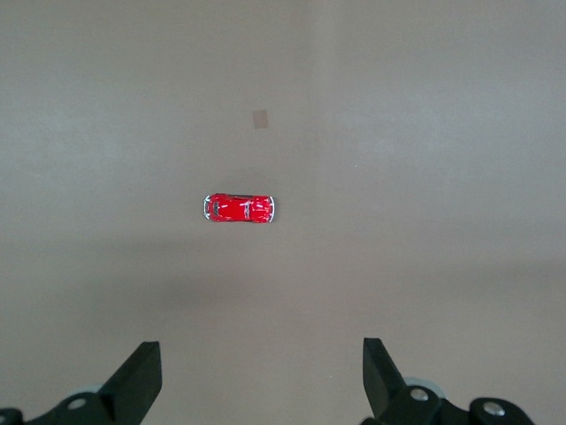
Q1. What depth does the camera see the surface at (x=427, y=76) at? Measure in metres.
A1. The camera is 0.558 m from the surface at (x=427, y=76).

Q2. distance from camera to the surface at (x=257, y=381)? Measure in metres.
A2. It's about 0.625 m away.

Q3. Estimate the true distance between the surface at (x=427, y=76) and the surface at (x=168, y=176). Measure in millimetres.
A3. Around 461 mm.

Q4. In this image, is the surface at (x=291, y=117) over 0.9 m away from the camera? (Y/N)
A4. N.

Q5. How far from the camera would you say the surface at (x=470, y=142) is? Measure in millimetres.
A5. Its depth is about 571 mm.

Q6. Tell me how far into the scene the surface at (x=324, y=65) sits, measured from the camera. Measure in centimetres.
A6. 55.7 cm or so.

